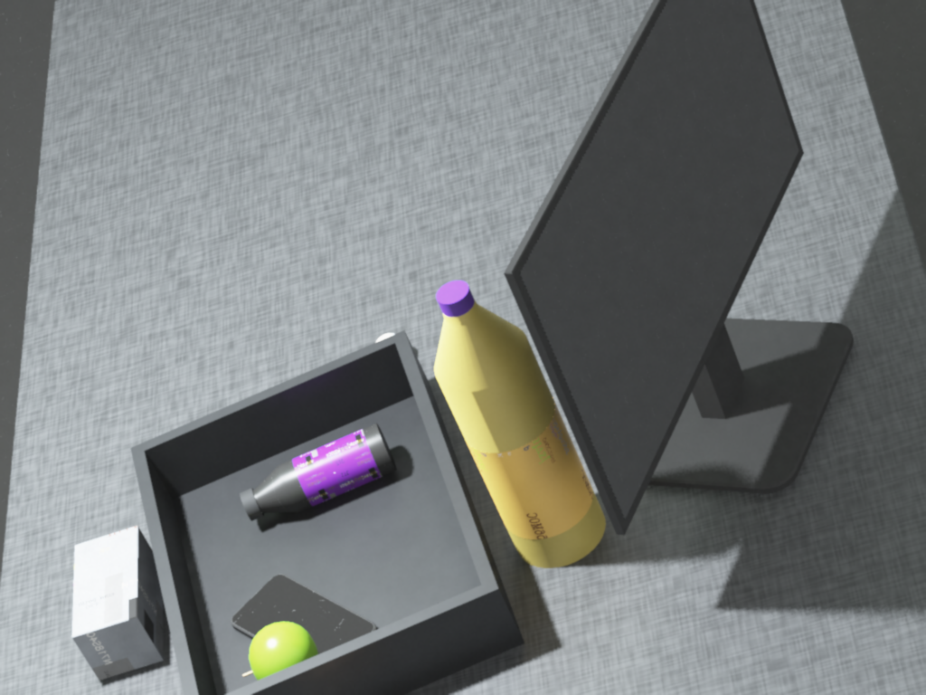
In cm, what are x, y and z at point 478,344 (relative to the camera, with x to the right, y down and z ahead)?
(1.4, -0.3, 241.0)

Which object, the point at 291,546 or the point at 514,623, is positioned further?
the point at 291,546

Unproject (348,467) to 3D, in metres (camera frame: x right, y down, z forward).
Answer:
(-0.112, 0.117, 2.701)

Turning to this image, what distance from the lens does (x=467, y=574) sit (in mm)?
2593

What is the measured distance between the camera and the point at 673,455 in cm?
260.7

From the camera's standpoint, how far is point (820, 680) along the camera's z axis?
7.739 ft

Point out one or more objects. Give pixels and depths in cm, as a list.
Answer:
- bottle (515, 433): 245.4 cm
- monitor (675, 270): 248.9 cm

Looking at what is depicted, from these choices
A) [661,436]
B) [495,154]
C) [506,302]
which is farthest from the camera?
[495,154]

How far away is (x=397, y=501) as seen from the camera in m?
2.699

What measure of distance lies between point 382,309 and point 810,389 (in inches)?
20.91

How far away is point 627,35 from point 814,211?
0.436 meters

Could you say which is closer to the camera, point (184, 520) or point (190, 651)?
point (190, 651)

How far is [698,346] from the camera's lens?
8.323 ft

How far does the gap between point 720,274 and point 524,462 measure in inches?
10.57

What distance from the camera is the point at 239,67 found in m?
3.379

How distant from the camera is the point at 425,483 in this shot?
270.5 centimetres

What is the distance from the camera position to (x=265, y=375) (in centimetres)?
291.9

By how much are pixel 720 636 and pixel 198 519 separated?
606mm
